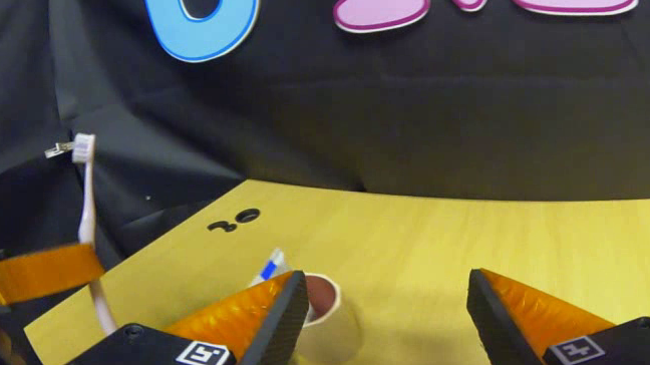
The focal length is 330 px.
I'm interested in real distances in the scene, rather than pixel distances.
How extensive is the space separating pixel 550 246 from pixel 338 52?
16.52 inches

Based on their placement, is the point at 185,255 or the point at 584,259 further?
the point at 185,255

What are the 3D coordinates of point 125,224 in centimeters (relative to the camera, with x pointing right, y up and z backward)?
(-59.9, -16.1, -83.0)

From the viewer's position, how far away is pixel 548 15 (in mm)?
242

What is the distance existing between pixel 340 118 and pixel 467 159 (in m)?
0.21

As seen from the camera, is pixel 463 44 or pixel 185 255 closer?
pixel 463 44

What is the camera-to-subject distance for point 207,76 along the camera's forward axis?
546 millimetres

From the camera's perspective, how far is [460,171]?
0.47 metres

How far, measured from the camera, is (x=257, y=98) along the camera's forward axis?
53.2cm

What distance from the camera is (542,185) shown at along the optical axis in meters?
0.42

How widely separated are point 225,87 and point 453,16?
412 millimetres

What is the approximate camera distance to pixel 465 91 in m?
0.36

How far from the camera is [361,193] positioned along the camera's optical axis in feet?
2.00

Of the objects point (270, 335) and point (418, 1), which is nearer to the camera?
point (270, 335)

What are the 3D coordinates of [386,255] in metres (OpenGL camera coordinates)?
(0.083, -0.118, -0.442)

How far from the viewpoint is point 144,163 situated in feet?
2.51

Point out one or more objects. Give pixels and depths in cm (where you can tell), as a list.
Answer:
- toothpaste (269,265)
- desk (541,249): 35.7 cm
- cup (324,315)

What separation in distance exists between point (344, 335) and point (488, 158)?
1.108 ft
